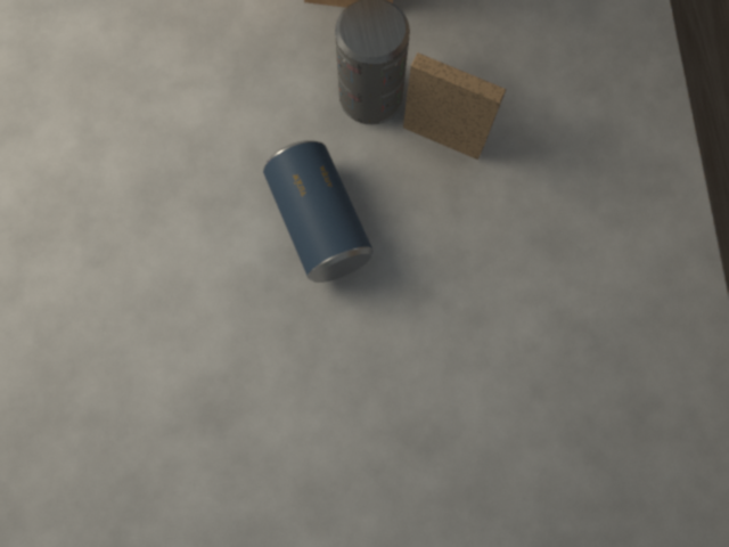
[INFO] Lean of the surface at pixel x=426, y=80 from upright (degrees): 0 deg
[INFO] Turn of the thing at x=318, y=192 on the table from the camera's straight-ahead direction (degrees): 24 deg
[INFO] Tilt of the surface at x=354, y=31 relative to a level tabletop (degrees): 0 deg
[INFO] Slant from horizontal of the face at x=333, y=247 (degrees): 5 deg
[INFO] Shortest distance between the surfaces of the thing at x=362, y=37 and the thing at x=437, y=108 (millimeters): 12 millimeters
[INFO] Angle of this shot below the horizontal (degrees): 75 deg
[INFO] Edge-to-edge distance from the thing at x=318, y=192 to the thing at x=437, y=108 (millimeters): 86 millimeters
